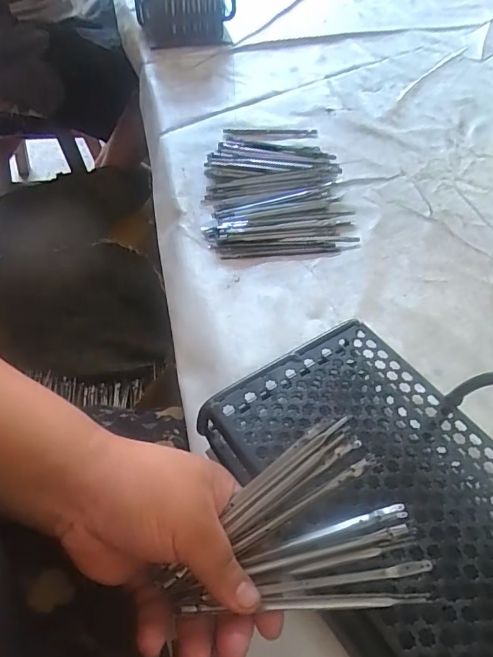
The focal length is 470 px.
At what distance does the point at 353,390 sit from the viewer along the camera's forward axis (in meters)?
0.33

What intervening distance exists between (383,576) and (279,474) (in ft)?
0.24

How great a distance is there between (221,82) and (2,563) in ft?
2.38

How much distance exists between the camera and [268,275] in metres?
0.51

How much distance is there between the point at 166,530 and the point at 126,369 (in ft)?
2.52

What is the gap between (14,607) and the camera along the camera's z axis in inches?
9.28

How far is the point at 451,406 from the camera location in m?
0.33

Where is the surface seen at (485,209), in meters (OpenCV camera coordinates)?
(0.298, -0.148, 0.591)

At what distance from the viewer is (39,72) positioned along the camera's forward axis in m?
0.92

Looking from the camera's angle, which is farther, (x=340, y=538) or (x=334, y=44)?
(x=334, y=44)

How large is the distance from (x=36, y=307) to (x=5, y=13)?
518mm

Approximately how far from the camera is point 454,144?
689mm

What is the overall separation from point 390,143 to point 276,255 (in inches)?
11.58

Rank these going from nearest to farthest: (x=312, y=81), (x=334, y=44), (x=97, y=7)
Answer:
(x=312, y=81), (x=334, y=44), (x=97, y=7)

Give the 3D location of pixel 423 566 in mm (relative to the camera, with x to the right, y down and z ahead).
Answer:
(90, 121, 241)

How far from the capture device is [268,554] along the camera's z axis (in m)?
0.26

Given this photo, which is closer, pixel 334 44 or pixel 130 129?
pixel 334 44

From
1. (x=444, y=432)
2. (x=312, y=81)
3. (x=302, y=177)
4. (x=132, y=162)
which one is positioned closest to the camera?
(x=444, y=432)

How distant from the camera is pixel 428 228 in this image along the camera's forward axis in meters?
0.56

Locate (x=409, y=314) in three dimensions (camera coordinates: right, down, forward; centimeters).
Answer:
(16.4, -1.4, 47.8)

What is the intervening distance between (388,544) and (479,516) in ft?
0.23

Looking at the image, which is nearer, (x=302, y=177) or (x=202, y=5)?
(x=302, y=177)

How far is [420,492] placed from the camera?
11.21 inches
